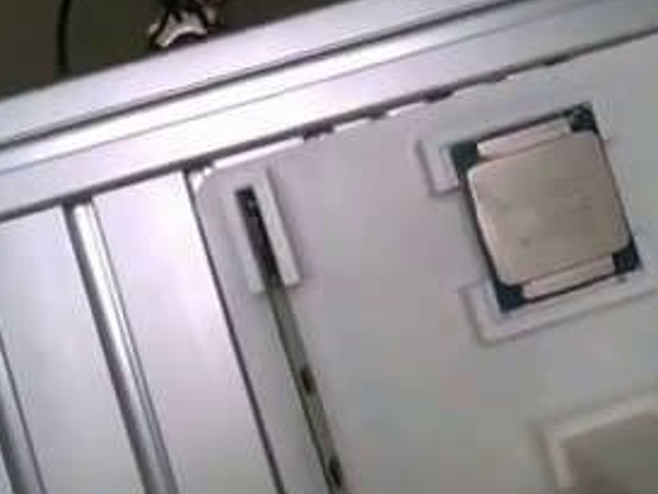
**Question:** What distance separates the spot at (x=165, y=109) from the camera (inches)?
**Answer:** 11.8 in

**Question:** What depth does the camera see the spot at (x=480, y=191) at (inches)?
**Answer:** 11.1 in

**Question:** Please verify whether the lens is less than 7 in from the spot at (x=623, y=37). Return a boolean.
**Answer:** false

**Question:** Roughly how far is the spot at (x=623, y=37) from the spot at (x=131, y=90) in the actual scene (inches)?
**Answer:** 6.2 in

